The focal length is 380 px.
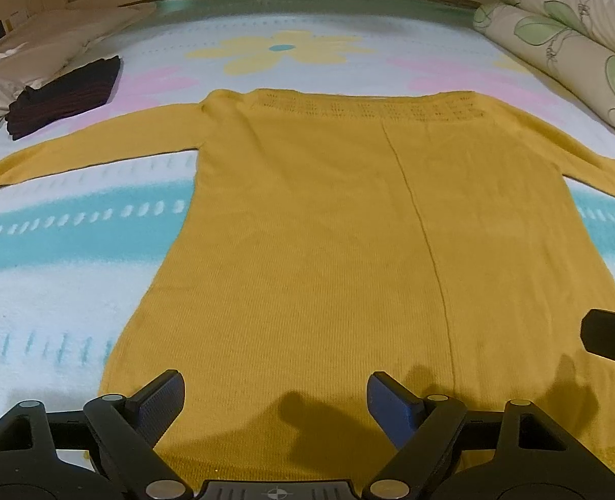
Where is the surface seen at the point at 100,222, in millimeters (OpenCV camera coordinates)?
(-184, -29, 309)

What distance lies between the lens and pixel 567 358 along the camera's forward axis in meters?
0.213

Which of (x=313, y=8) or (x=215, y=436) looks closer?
(x=215, y=436)

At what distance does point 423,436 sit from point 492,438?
0.97 inches

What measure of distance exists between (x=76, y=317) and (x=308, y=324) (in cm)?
16.7

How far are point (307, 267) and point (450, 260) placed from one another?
4.23 inches

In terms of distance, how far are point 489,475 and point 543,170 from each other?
404mm

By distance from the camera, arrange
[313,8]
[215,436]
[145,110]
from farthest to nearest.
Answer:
[313,8], [145,110], [215,436]

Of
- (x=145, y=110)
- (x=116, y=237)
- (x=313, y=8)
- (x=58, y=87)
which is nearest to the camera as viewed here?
(x=116, y=237)

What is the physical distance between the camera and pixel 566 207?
0.325m

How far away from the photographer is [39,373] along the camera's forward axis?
0.204 m

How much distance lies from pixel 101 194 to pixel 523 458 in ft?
1.258

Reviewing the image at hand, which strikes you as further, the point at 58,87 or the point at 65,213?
the point at 58,87

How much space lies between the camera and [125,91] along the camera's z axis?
537 millimetres

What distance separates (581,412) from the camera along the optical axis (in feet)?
0.608

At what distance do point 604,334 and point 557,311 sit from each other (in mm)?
110

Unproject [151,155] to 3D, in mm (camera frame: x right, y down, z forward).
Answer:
(-166, -107, 383)

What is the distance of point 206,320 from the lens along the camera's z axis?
0.775ft

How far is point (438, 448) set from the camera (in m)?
0.073

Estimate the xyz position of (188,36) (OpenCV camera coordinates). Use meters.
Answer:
(-0.252, -0.484, 0.732)

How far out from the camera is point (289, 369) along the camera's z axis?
0.213 meters

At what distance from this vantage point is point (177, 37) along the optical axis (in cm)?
73.4
